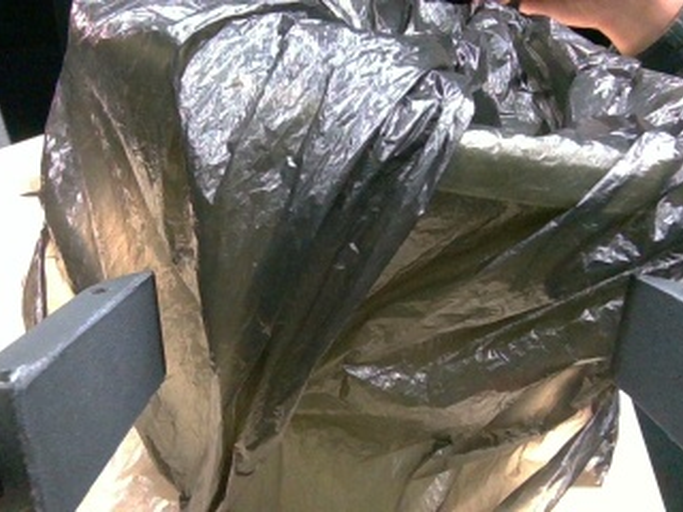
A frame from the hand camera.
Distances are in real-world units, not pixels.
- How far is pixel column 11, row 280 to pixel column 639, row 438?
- Close to 425 mm.
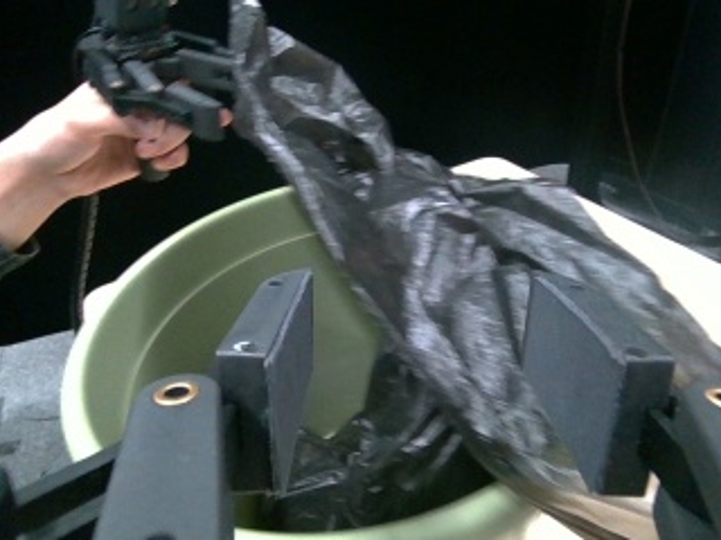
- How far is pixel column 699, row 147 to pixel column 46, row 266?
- Close to 1809 mm.
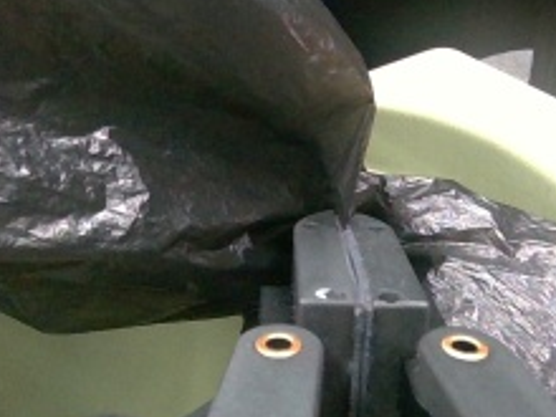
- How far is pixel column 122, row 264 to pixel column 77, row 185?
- Close to 16 mm.
